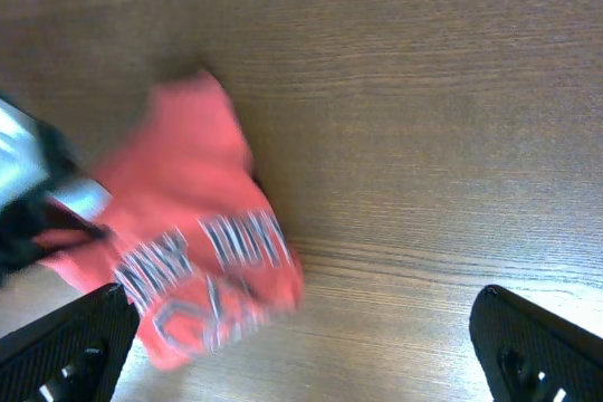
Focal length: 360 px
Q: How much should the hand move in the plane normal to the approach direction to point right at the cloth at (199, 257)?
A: Left by 9 centimeters, down by 11 centimeters
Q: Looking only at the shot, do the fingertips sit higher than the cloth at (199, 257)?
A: No
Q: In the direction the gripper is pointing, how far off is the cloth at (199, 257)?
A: Roughly 20 centimeters
